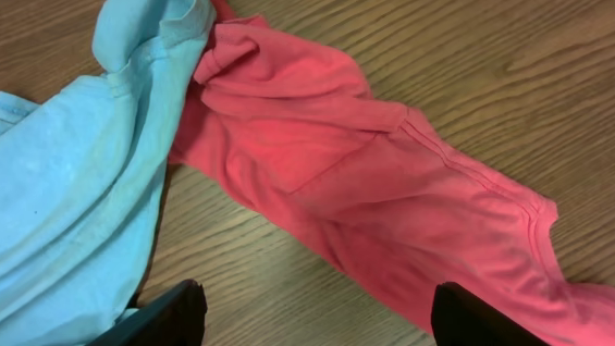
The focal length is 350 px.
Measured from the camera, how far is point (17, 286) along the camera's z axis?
0.304 meters

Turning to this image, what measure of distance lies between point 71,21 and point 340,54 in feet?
0.767

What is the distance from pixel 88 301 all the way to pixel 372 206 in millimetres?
251

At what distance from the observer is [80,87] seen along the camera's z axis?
290 millimetres

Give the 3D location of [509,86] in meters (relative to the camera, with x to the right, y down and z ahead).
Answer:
(0.178, -0.076, 0.302)

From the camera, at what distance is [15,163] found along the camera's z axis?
11.93 inches

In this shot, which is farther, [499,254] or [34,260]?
[34,260]

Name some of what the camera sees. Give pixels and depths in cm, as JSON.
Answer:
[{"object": "red garment", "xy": [408, 204], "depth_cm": 29.9}]

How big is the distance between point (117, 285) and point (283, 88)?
0.213 m

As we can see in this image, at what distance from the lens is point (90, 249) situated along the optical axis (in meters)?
0.299

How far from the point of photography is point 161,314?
0.237 feet

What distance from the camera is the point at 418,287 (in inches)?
11.59

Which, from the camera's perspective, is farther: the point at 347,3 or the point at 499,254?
the point at 347,3

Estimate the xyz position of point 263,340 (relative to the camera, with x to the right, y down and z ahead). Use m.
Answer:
(-0.037, 0.142, 0.302)

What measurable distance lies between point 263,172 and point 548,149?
248 mm

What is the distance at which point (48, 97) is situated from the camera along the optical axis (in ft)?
1.004

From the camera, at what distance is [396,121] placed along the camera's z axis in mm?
290
